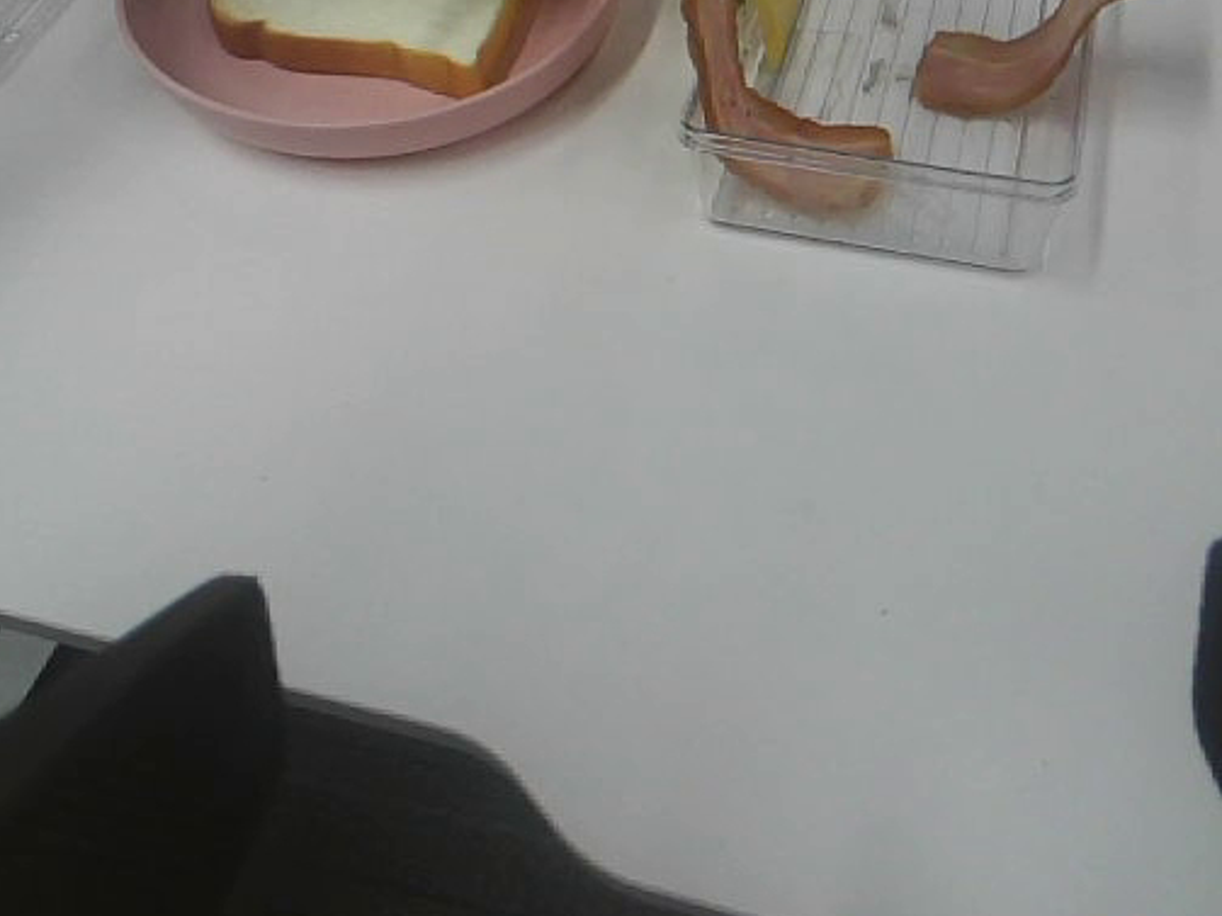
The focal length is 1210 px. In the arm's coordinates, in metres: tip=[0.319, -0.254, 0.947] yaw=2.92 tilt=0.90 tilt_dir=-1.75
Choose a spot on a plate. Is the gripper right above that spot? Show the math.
Plate: at (183, 88)
Spot straight below the gripper: (742, 887)
Error right in the image ≈ -0.200 m
Error up in the image ≈ 0.270 m
Image right, in the arm's axes = (cos(yaw), sin(yaw)) = (cos(2.92), sin(2.92)) = (-0.976, 0.220)
Image up, in the arm's axes = (-sin(yaw), cos(yaw)) = (-0.220, -0.976)
Move = error right × image right + error up × image up = -0.200 × (-0.976, 0.220) + 0.270 × (-0.220, -0.976) = (0.136, -0.308) m
Goal = tip + move = (0.319, -0.254) + (0.136, -0.308) = (0.455, -0.562) m
Distance to move = √(0.136² + (-0.308)²) = 0.337 m
Lined up (within 0.02 m)? 0.337 ≥ 0.02, so no
